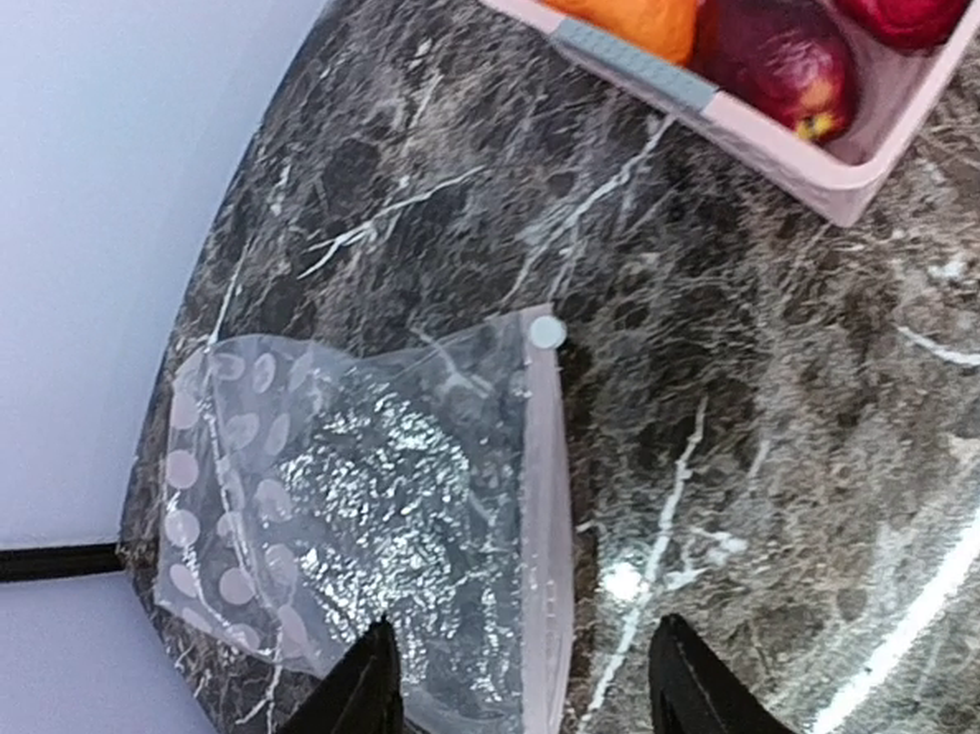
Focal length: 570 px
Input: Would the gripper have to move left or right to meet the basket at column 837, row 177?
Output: right
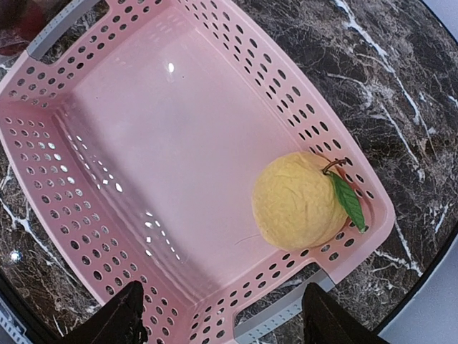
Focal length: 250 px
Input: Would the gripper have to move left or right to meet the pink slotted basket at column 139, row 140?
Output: left
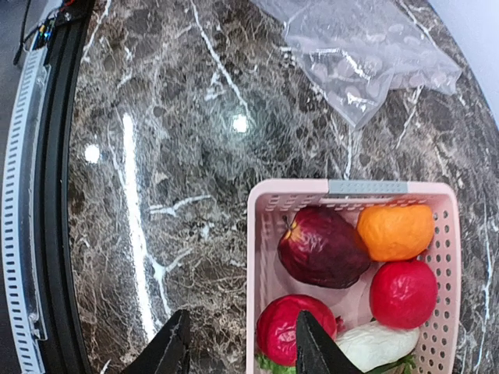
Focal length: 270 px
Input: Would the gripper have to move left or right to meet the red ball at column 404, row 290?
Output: right
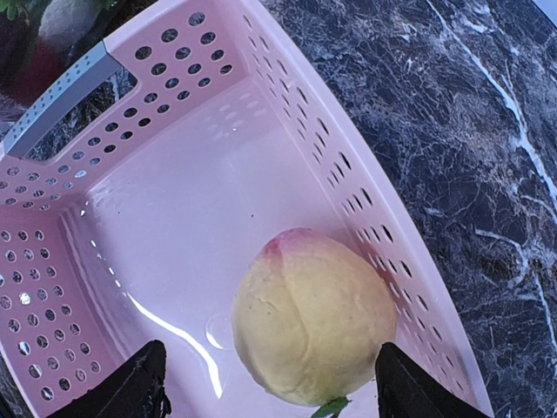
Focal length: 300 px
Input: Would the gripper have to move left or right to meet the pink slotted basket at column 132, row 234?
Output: left
